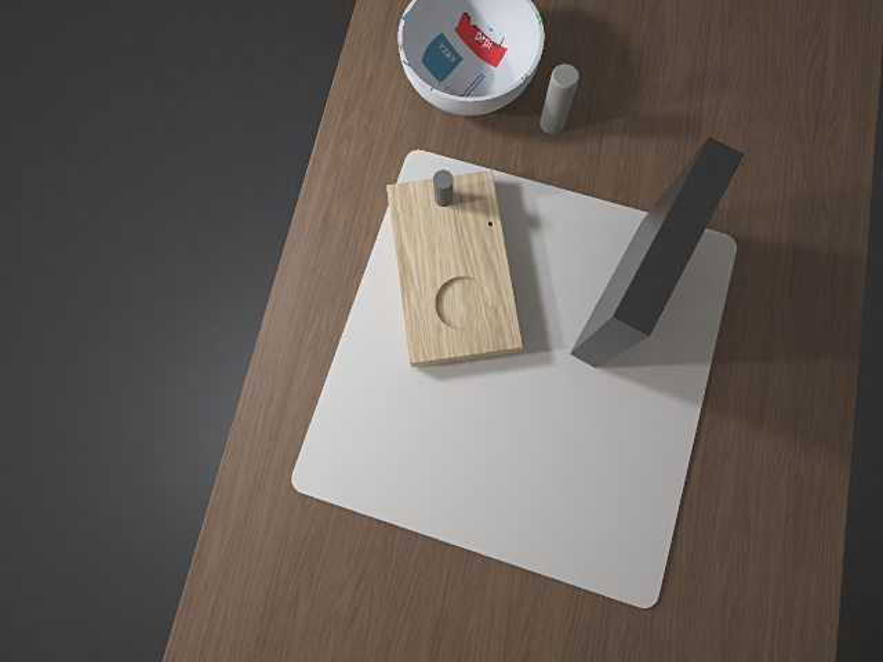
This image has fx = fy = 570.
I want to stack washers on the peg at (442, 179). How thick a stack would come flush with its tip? 3.5 cm
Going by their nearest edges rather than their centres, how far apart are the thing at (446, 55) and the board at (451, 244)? 4.9 cm
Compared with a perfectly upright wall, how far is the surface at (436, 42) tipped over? 47 degrees
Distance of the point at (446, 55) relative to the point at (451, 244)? 19.4 cm
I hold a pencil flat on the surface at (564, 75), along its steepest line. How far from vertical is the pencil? 90 degrees
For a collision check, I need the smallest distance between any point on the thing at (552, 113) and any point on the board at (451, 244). 6.9 cm
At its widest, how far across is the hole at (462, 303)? 4.6 cm
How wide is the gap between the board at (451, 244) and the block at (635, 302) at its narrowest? 4.1 cm
